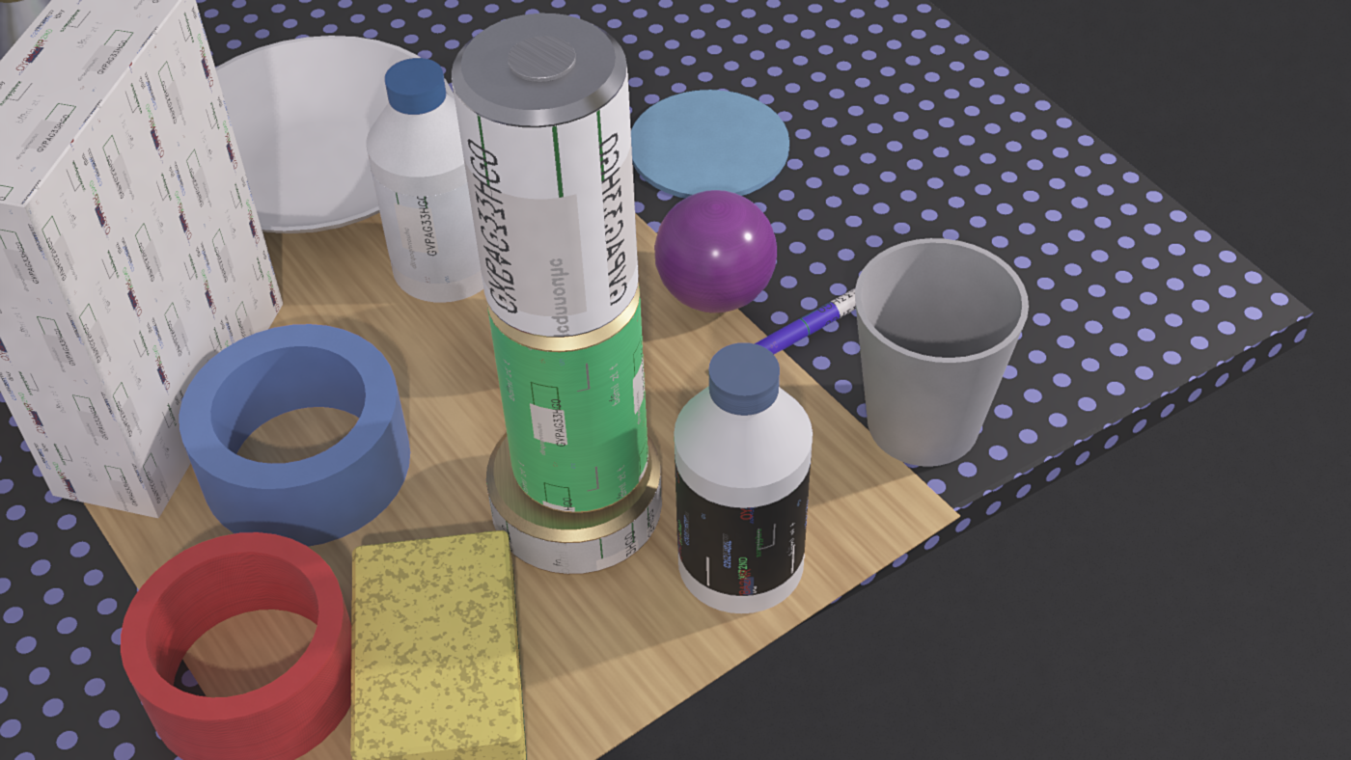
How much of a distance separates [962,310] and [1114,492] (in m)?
0.801

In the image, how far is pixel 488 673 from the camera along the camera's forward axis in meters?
0.731

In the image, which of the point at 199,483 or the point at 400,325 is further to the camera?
the point at 400,325

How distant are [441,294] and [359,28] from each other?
0.870 ft

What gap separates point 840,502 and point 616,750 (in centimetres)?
64.7

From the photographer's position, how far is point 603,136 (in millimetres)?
618

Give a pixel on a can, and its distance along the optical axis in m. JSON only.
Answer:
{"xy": [549, 177], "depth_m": 0.620}

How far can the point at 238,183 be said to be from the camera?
847 millimetres

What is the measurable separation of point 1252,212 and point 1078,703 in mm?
676

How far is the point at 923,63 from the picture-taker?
3.467 feet

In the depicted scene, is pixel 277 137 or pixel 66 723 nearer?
pixel 66 723

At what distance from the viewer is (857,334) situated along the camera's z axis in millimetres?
904

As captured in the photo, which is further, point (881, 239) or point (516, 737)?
point (881, 239)

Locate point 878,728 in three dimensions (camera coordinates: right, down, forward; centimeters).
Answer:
(17.4, 29.9, 141.6)

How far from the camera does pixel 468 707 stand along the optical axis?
72.0cm

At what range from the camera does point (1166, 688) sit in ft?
4.711

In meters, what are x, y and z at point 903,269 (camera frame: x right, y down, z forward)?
(0.114, -0.055, 0.823)

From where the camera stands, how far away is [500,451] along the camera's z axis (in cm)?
80.9
